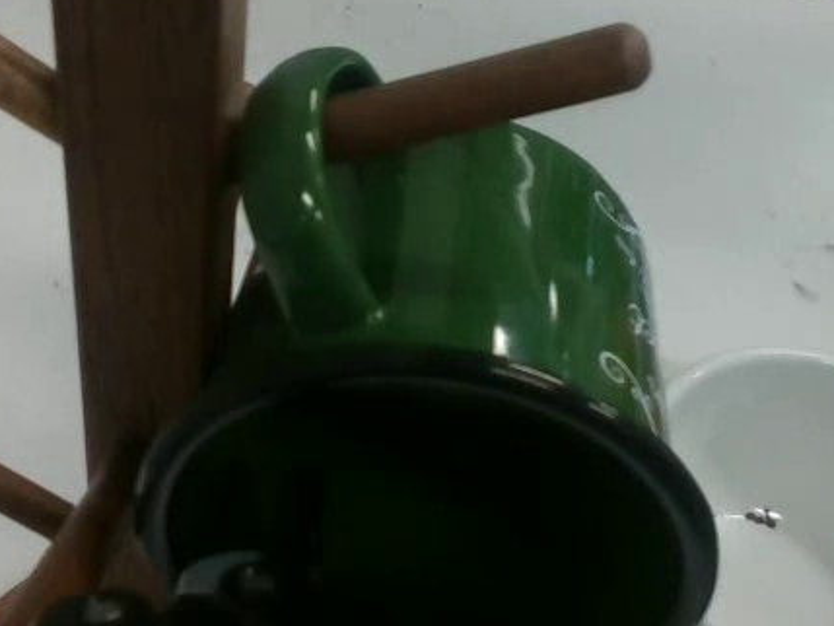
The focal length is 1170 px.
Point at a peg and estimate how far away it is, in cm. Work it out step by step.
Location: (490, 90)
Edges: (324, 132), (649, 51)
Size in pixels = sqrt((649 - 324)^2 + (132 - 51)^2) = 335 px
Physical size: about 4.6 cm
Depth = focal length * physical size / size in pixels = 1170 * 4.6 / 335 = 16.1 cm
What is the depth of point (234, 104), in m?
0.167
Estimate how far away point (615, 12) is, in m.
0.718
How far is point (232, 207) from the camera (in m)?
0.186
